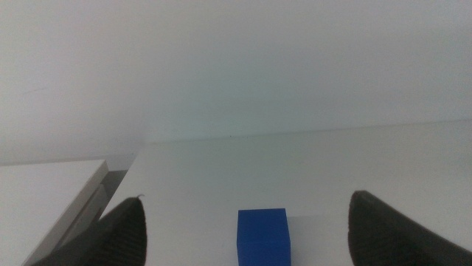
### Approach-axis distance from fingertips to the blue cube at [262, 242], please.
155 mm

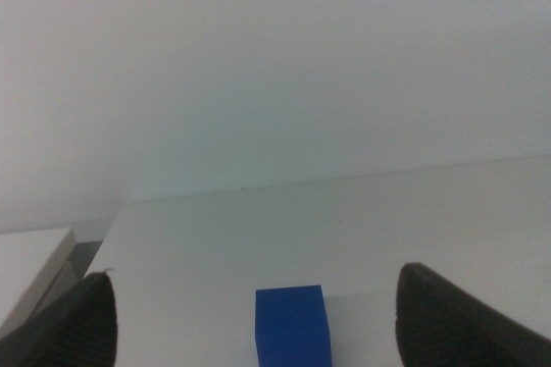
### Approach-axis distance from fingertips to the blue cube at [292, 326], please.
157 mm

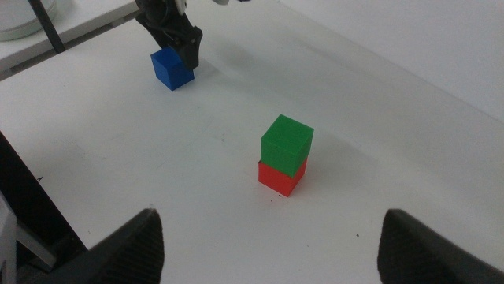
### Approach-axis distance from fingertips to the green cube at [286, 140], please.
314 mm

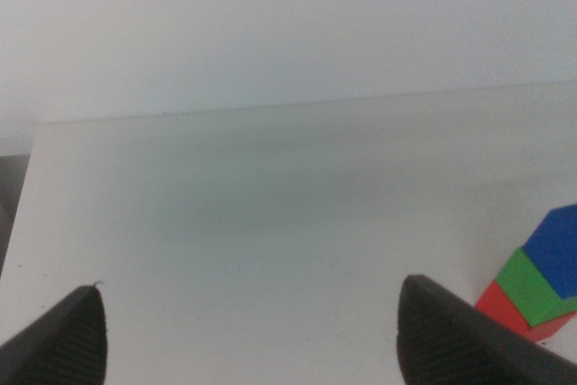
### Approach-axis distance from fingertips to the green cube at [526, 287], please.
233 mm

